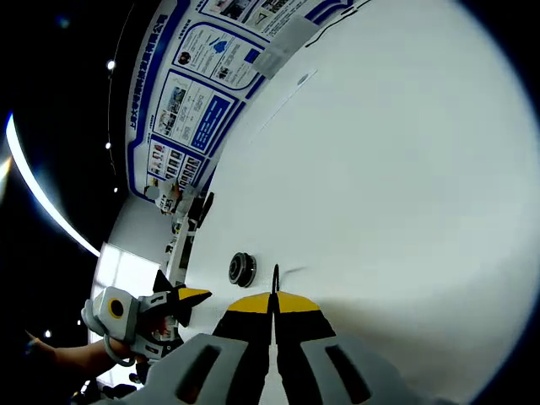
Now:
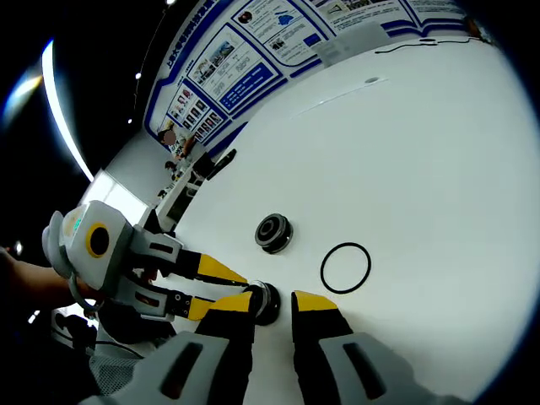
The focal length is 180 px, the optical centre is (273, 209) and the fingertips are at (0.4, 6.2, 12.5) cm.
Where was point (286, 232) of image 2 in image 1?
[249, 266]
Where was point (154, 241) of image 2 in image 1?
[153, 298]
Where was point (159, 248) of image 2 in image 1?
[156, 300]
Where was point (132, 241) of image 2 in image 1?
[140, 307]
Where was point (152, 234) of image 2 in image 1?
[152, 296]
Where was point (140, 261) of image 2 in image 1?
[150, 318]
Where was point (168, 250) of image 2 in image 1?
[161, 298]
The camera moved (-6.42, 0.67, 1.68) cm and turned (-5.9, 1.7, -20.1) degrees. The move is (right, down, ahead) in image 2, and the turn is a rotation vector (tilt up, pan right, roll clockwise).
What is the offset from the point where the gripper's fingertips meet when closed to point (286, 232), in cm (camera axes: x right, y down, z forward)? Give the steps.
Same point in image 1: (249, 266)
Lens distortion: small
Corrected for the turn = (249, 266) rotated by (5.9, -1.7, 20.1) degrees = (230, 235)
Parallax in x = 230 − 286 = -56 px
Pixels from centre = 230 − 273 = -43 px
Depth = (focal length × move right − pixels from centre × move ahead) / parallax = (180 × (-6.42) − (-43) × 1.68) / (-56) = (-1155.6 − (-72.24)) / (-56) = -1083.36 / (-56) = 19.3 cm
Right of the camera = (x − centre x) × depth / focal length = (286 − 273) × 19.3 / 180 = 1.4 cm
Down from the camera = (y − centre y) × depth / focal length = (232 − 209) × 19.3 / 180 = 2.5 cm
From the fingertips = (right, down, depth) − fingertips = (1.4, 2.5, 19.3) − (0.4, 6.2, 12.5) = (1.0, -3.7, 6.8) cm
If I closed now, would that point be between the fingertips? no
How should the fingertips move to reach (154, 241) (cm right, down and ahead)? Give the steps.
Same point in image 1: (153, 298)
Lens distortion: too large to triangulate
Depth by eye ≈ 14.4 cm
Right of the camera ≈ -11.4 cm
Down from the camera ≈ 3.1 cm
From the fingertips = (right, down, depth) − fingertips = (-11.4, 3.1, 14.4) − (0.4, 6.2, 12.5) = (-11.8, -3.1, 1.9) cm
If I closed now, would that point be between the fingertips? no
